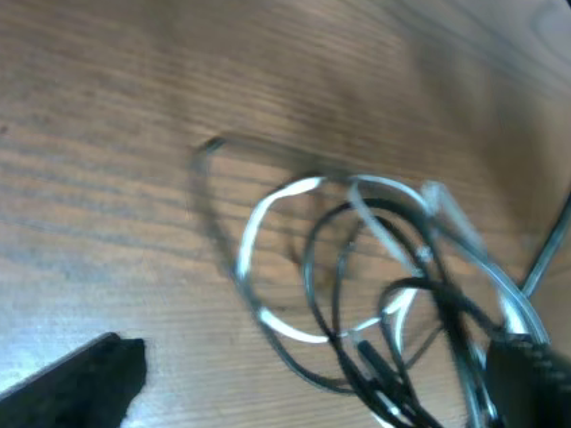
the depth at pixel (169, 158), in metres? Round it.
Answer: It's about 0.25 m away.
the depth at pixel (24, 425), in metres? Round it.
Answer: It's about 0.07 m away.
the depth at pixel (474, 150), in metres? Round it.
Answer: It's about 0.38 m away.
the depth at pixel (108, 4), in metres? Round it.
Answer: It's about 0.23 m away.
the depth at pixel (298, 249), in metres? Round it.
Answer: It's about 0.29 m away.
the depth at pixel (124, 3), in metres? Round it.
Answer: It's about 0.23 m away.
